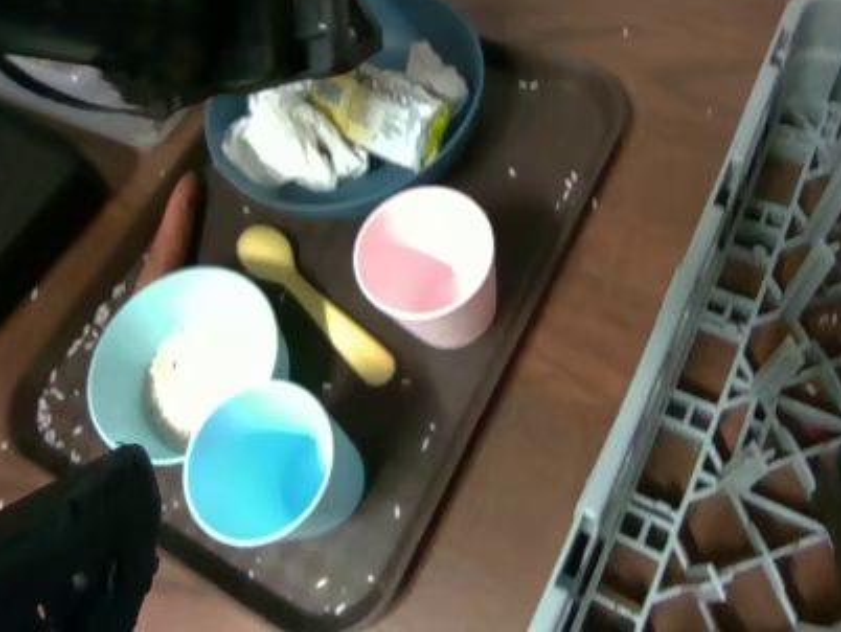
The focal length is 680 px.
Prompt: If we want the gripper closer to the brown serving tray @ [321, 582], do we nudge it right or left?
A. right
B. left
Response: B

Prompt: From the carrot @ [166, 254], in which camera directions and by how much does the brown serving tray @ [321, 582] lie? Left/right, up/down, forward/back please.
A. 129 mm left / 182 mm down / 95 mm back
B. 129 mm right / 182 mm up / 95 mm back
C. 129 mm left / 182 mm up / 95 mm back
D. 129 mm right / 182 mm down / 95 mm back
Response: D

